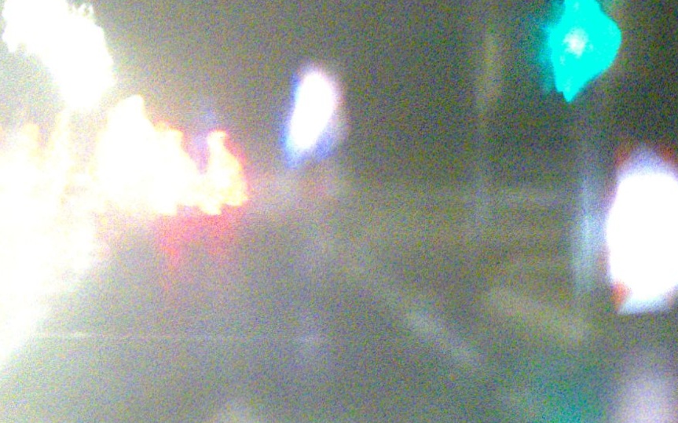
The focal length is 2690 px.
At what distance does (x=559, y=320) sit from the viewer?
76.7ft

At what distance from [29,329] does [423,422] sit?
6.69m

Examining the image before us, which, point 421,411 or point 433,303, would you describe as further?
point 433,303

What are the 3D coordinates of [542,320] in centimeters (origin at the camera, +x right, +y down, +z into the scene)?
(176, 94, 2337)

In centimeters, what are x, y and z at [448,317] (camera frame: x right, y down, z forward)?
(94, 90, 2312)

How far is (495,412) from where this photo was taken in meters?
14.8

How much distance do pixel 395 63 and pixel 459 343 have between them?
4460 cm

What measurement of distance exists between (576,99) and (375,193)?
41169 mm

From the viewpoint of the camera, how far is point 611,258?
76.8 ft

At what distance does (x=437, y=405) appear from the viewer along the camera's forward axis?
50.0 ft

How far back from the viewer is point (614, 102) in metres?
26.9

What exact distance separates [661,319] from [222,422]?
795 centimetres

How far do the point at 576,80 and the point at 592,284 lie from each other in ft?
5.78

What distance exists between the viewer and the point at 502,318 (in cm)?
2330

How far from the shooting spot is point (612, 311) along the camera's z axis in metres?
23.3

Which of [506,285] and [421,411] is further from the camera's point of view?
[506,285]

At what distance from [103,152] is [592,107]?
56.8 meters

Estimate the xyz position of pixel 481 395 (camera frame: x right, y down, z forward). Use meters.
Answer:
(0.82, 1.05, 15.52)

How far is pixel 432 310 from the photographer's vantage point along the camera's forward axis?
24232 millimetres

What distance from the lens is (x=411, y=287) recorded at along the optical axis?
27968mm
